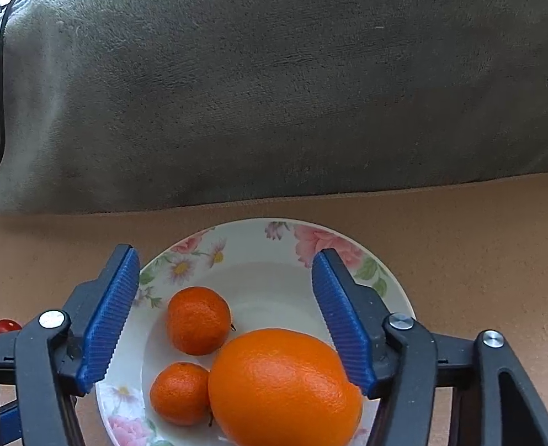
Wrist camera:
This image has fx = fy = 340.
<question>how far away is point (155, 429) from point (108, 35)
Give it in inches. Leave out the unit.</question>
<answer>8.5</answer>
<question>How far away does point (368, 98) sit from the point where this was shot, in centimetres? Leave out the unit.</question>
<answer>17.6</answer>
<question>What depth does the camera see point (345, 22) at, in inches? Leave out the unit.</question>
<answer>5.5</answer>
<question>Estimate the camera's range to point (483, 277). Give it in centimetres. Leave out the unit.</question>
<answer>19.9</answer>
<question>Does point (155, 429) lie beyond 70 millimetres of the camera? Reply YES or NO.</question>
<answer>YES</answer>
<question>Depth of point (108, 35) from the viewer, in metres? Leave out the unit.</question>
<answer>0.139</answer>
